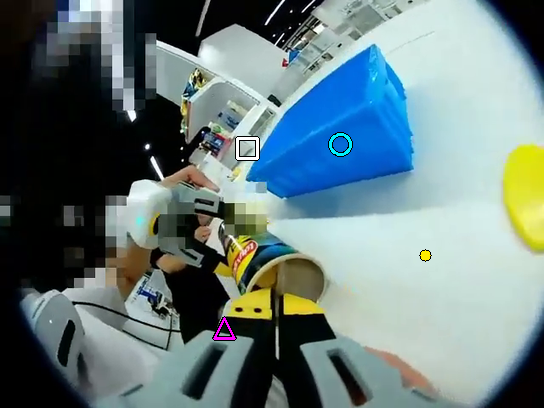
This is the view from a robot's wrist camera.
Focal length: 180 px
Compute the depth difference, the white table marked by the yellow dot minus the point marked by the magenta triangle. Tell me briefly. That's about 2.3 centimeters.
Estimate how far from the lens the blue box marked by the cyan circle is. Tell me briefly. Close to 13.2 centimeters.
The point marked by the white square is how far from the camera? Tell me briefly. The point marked by the white square sits about 107.5 centimeters away.
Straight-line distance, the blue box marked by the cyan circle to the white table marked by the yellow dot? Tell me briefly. Approximately 10.4 centimeters.
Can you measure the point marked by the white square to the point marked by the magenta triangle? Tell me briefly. Estimated: 111.0 centimeters.
